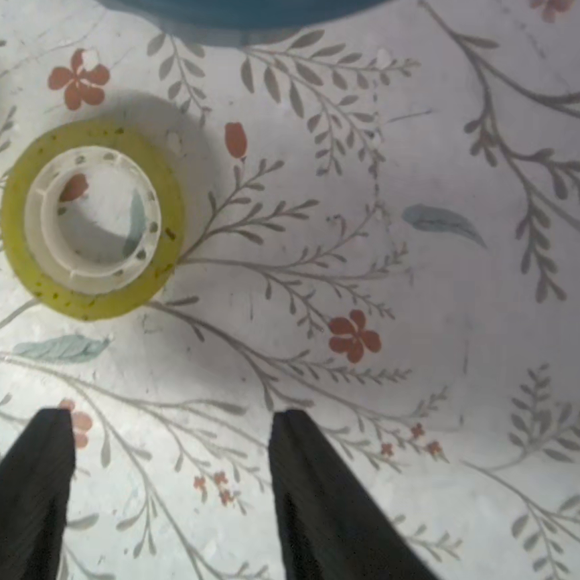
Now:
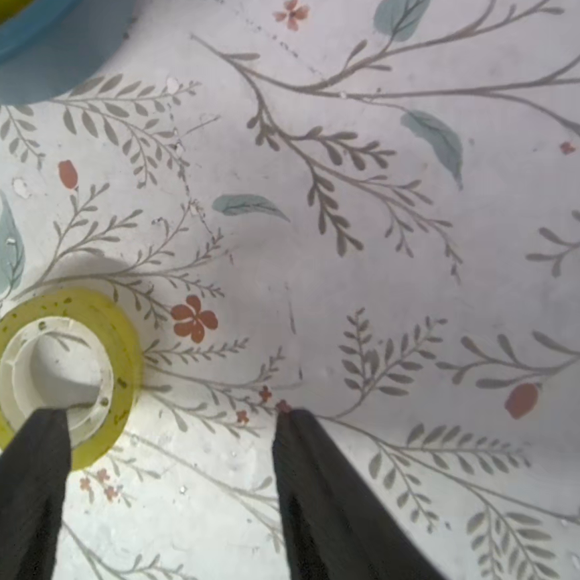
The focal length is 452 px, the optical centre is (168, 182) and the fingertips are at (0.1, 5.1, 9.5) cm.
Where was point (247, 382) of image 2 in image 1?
[400, 415]
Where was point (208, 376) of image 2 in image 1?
[358, 400]
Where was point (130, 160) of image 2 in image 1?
[314, 139]
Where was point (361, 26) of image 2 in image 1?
out of view
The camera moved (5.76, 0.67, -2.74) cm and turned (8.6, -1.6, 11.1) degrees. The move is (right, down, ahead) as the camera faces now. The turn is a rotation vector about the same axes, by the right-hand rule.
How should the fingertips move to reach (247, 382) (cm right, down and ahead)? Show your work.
In image 1: (400, 415)
Lens distortion: small
With the camera's turn undone = (400, 415) rotated by (-8.6, 1.6, -11.1) degrees = (490, 455)
Disparity in x = 490 - 247 = 243 px
Pixels from centre = 490 - 168 = 322 px
Depth = (focal length × move right - pixels from centre × move ahead) / disparity = (452 × 5.76 - 322 × (-2.74)) / 243 = (2603.52 - (-882.28)) / 243 = 3485.8 / 243 = 14.3 cm
Right of the camera ≈ 2.5 cm
Down from the camera ≈ 5.9 cm
Offset = (right, down, depth) - fingertips = (2.5, 5.9, 14.3) - (0.1, 5.1, 9.5) = (2.4, 0.8, 4.8) cm
Between the fingers? no
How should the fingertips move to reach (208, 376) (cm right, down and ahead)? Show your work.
In image 1: (358, 400)
Lens distortion: small
With the camera's turn undone = (358, 400) rotated by (-8.6, 1.6, -11.1) degrees = (439, 446)
Disparity in x = 439 - 208 = 231 px
Pixels from centre = 439 - 168 = 271 px
Depth = (focal length × move right - pixels from centre × move ahead) / disparity = (452 × 5.76 - 271 × (-2.74)) / 231 = (2603.52 - (-742.54)) / 231 = 3346.06 / 231 = 14.5 cm
Right of the camera ≈ 1.3 cm
Down from the camera ≈ 5.8 cm
Offset = (right, down, depth) - fingertips = (1.3, 5.8, 14.5) - (0.1, 5.1, 9.5) = (1.2, 0.7, 5.0) cm
Between the fingers? no
